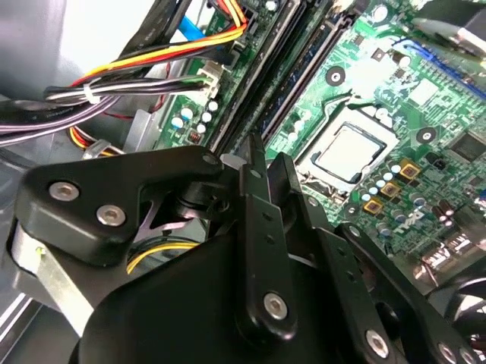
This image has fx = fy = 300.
1. How wide is the CPU socket, for grasping purposes? No need to be exact.
About 54 mm across.
2. Where along the depth axis is the CPU socket, counting from the camera? No need to be exact.
It's about 201 mm away.
